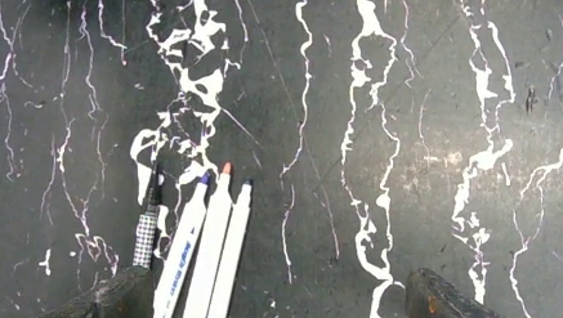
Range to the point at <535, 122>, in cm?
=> 28 cm.
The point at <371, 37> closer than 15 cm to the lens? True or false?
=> False.
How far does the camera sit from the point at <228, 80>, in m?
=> 0.33 m.
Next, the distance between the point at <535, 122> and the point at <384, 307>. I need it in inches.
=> 5 in.
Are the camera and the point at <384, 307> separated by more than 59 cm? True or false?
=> False.
